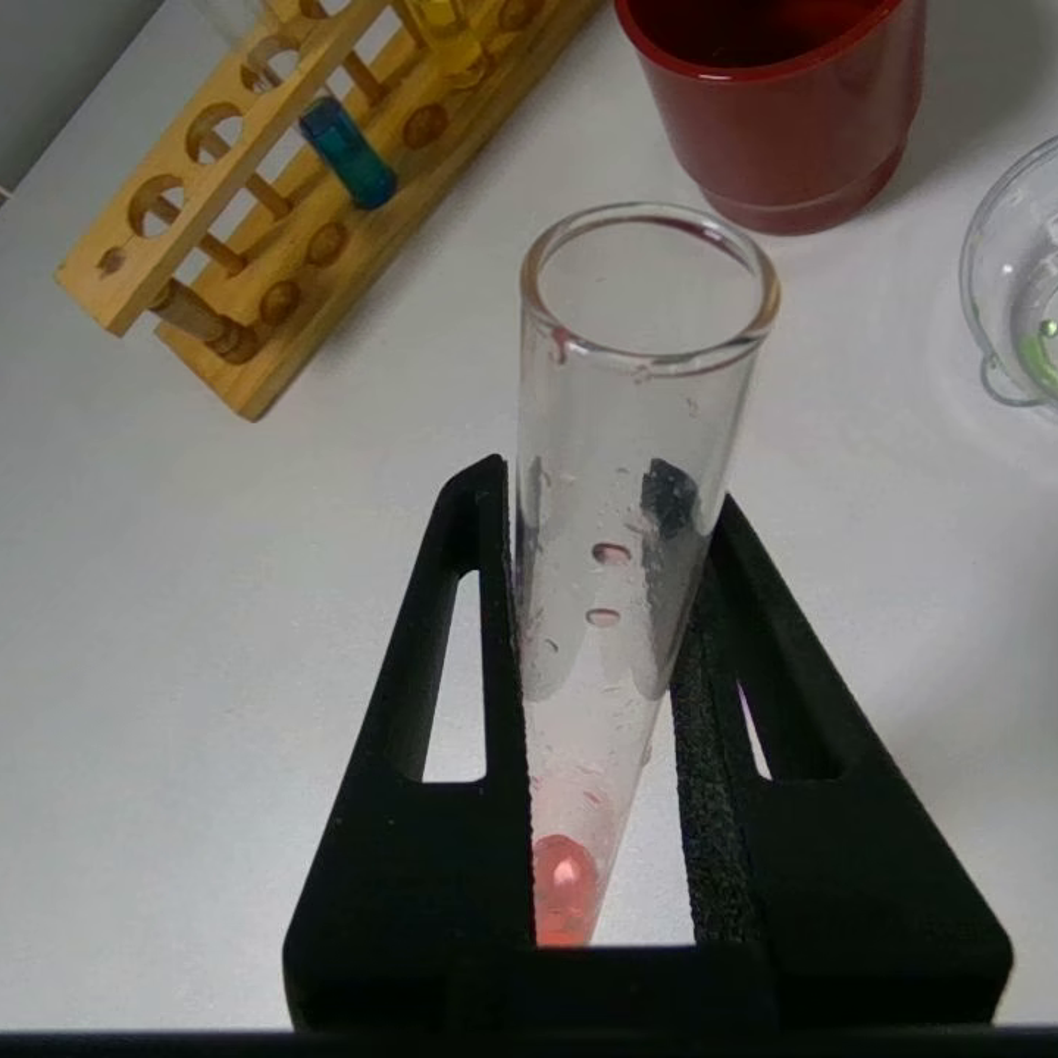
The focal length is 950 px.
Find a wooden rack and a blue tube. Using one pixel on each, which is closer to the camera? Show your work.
Wooden rack: pixel (287, 274), depth ≈ 37.7 cm
Blue tube: pixel (326, 122), depth ≈ 32.8 cm
Depths: 32.8 < 37.7
Closer to the camera: blue tube
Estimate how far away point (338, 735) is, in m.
0.34
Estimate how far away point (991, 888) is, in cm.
25.0
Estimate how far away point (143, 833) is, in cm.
35.7
